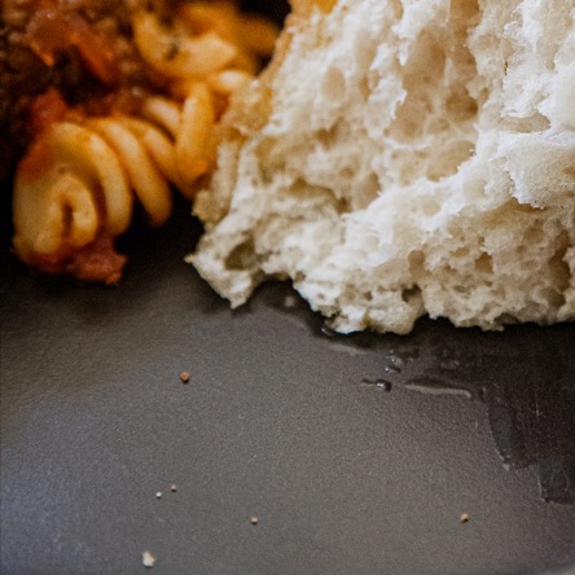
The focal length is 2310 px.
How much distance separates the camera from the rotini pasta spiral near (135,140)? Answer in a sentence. The rotini pasta spiral near (135,140) has a depth from the camera of 261 millimeters.
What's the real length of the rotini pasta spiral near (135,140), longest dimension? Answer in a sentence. Taking its longest dimension, the rotini pasta spiral near (135,140) measures about 37 millimeters.
